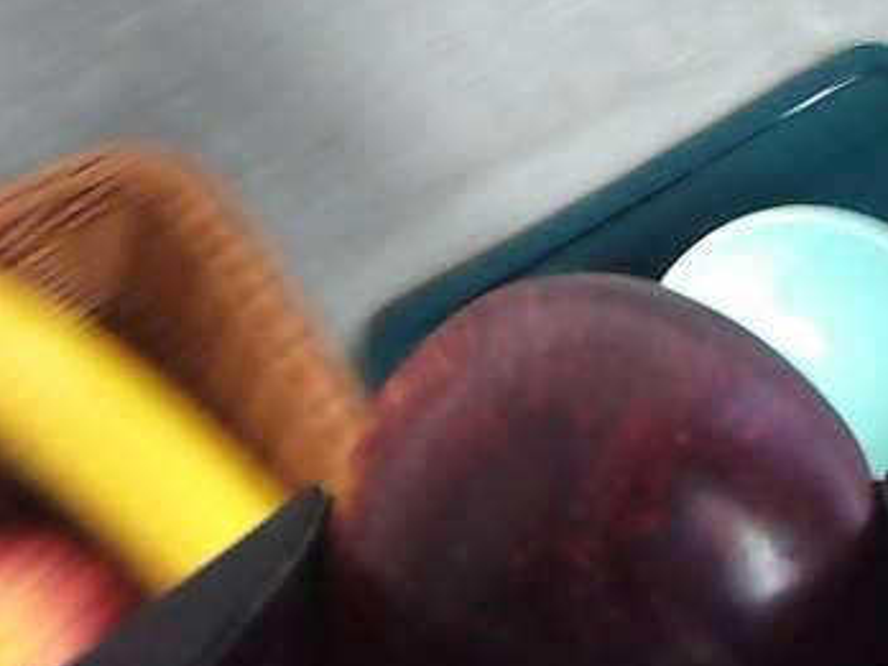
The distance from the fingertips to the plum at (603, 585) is 0.031 m.
